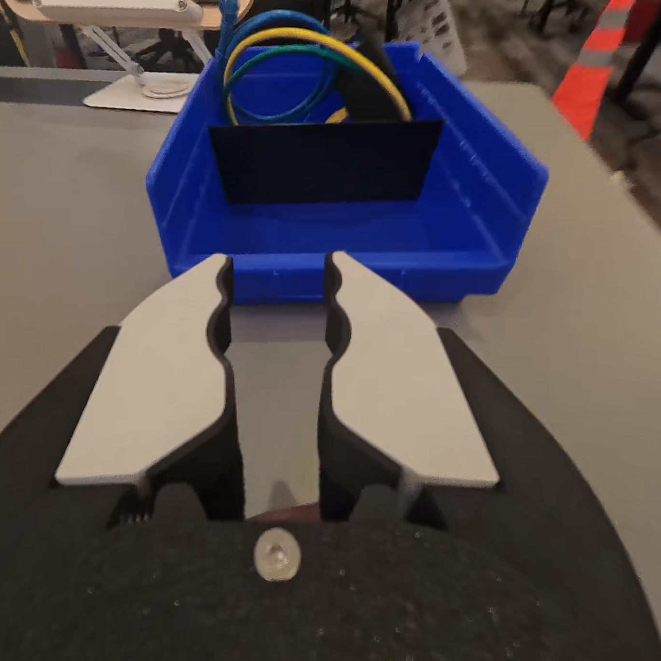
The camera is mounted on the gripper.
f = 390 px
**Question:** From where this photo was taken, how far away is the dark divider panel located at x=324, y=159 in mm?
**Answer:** 322 millimetres

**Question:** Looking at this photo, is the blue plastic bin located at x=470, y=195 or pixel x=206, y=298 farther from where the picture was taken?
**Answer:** the blue plastic bin located at x=470, y=195

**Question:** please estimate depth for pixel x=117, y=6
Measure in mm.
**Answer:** 381 millimetres

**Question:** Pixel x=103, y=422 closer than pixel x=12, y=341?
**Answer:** yes

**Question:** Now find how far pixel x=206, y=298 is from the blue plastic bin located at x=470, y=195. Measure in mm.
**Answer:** 240 millimetres

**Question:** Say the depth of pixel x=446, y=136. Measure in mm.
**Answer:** 314 millimetres

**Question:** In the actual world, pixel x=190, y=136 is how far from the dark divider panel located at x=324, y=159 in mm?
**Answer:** 118 millimetres

